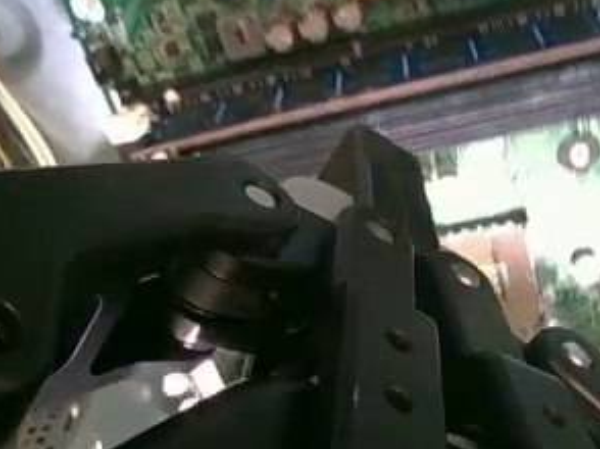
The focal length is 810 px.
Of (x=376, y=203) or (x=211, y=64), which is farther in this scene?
(x=211, y=64)

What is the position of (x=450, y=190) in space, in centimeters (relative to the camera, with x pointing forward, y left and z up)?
(23.2, -4.4, 1.0)

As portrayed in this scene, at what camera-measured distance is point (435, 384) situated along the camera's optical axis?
8.7 centimetres

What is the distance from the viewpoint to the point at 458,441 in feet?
0.302

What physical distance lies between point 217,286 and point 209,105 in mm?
105

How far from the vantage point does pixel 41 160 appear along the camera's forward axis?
245mm

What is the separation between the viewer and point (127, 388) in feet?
0.754

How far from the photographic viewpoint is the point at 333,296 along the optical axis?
9.9cm

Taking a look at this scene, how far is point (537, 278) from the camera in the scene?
0.809ft

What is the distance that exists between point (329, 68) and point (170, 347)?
4.35 inches

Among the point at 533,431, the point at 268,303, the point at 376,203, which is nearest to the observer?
the point at 533,431

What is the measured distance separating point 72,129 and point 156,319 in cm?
15.2

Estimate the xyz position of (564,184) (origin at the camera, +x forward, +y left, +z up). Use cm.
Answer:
(22.8, -7.6, 1.1)

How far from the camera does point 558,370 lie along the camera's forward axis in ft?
0.363

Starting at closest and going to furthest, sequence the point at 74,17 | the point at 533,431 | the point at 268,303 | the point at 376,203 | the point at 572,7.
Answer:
the point at 533,431, the point at 268,303, the point at 376,203, the point at 572,7, the point at 74,17

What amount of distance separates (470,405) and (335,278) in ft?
0.074

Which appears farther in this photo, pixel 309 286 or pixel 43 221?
pixel 309 286

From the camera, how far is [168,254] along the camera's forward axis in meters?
0.100

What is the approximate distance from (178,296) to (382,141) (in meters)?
0.062

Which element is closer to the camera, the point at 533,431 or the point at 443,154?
the point at 533,431

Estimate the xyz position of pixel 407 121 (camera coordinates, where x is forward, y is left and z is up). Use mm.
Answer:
(217, -29, 28)

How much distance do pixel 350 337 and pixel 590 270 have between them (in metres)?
0.176

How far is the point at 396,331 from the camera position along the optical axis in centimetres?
9.4
